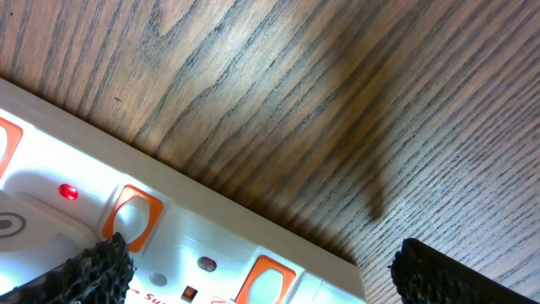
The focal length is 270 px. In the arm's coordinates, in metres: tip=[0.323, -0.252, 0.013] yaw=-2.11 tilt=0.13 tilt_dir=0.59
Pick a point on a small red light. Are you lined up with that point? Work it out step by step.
Small red light: at (66, 189)
Where the gripper would land: (268, 243)
Offset right in the image ≈ -0.069 m
Offset up in the image ≈ 0.020 m
Image right, in the arm's axes = (cos(yaw), sin(yaw)) = (cos(-2.11), sin(-2.11)) = (-0.513, -0.858)
Image up, in the arm's axes = (-sin(yaw), cos(yaw)) = (0.858, -0.513)
Move = offset right × image right + offset up × image up = -0.069 × (-0.513, -0.858) + 0.020 × (0.858, -0.513) = (0.053, 0.049) m
Goal = tip + move = (0.323, -0.252) + (0.053, 0.049) = (0.376, -0.203) m
Distance to move = √(0.053² + 0.049²) = 0.072 m
Lined up (within 0.02 m)? 0.072 ≥ 0.02, so no
